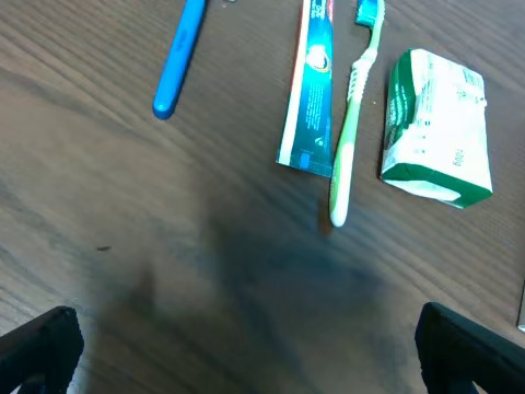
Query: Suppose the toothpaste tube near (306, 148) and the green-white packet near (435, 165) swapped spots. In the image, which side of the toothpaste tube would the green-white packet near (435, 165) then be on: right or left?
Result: left
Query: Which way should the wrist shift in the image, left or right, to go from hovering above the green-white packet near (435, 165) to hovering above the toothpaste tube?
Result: left
